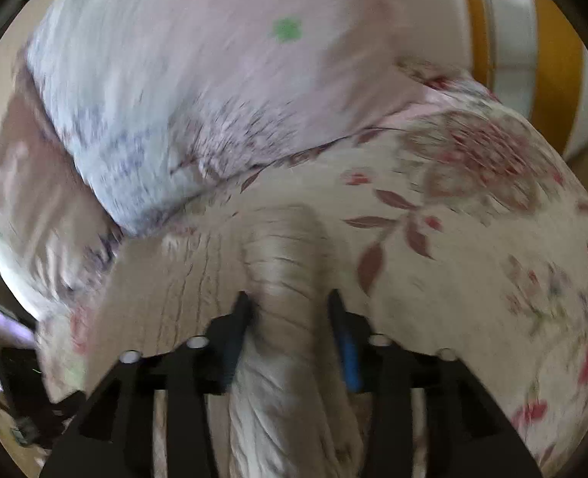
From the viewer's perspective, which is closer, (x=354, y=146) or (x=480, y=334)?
(x=480, y=334)

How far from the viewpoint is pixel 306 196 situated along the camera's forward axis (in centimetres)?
20.5

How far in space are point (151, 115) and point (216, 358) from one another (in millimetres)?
205

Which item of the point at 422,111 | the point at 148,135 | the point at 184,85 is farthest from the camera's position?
the point at 422,111

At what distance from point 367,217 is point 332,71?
0.128 m

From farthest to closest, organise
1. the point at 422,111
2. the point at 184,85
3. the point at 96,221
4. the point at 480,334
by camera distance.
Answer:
the point at 96,221 → the point at 422,111 → the point at 184,85 → the point at 480,334

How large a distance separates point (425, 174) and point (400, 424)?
185 millimetres

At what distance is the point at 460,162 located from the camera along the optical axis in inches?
6.46

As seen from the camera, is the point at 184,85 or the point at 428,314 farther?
the point at 184,85

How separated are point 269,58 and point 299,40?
2.9 centimetres

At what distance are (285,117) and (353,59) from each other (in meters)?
0.086

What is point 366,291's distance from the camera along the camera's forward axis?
0.145m

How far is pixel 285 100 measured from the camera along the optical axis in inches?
6.94

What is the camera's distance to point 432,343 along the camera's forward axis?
0.112m

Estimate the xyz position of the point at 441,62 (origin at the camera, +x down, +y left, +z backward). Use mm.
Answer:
(-275, -233, -232)

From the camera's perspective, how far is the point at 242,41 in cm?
13.2

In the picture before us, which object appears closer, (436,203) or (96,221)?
(436,203)

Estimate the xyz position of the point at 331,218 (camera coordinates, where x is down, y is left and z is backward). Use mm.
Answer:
(-16, -30, -184)

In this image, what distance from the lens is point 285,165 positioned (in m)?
0.236

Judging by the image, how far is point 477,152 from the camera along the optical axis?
161mm

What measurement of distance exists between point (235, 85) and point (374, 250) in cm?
17.0

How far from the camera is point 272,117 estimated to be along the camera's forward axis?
0.622ft

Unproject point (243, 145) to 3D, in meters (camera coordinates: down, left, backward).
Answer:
(-0.090, 0.049, -0.210)
